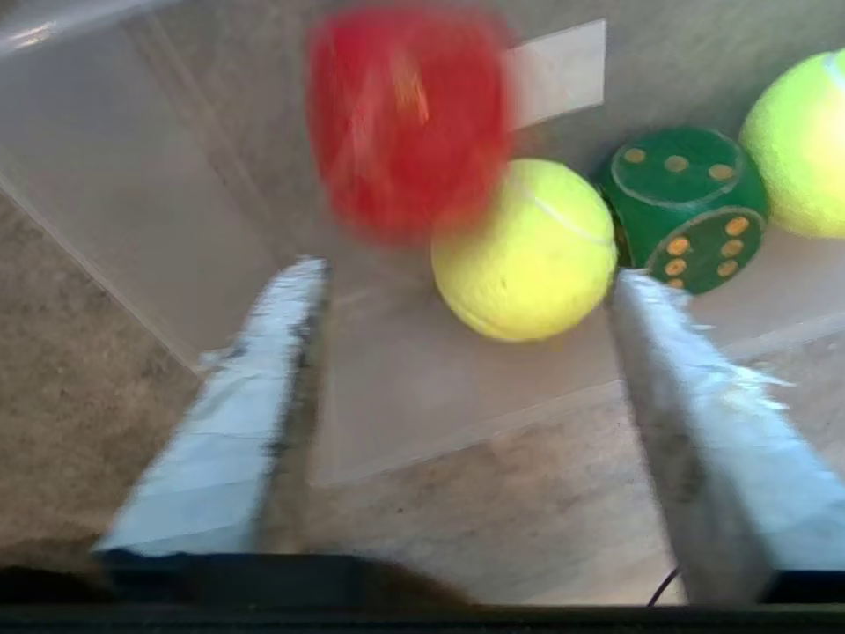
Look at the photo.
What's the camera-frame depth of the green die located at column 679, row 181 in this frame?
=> 7.5 inches
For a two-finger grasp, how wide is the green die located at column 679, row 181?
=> 1.9 inches
